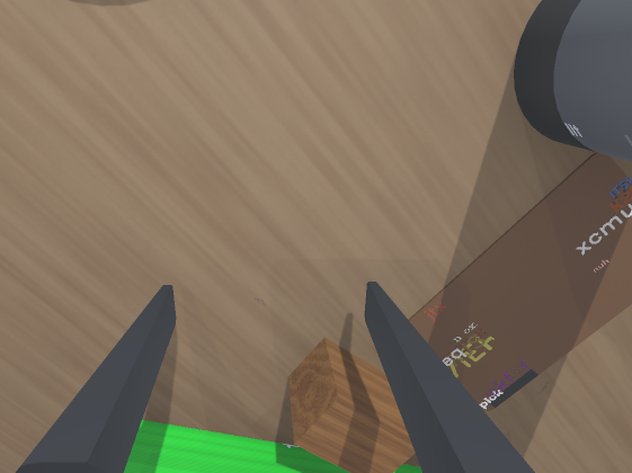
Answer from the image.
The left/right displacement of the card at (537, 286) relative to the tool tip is 8.7 centimetres to the right.
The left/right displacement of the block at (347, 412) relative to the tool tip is 2.2 centimetres to the right.
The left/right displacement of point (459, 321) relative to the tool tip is 6.4 centimetres to the right.
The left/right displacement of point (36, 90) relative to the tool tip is 6.2 centimetres to the left.
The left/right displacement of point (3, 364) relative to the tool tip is 9.1 centimetres to the left.
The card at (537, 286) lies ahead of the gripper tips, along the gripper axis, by 1.0 centimetres.
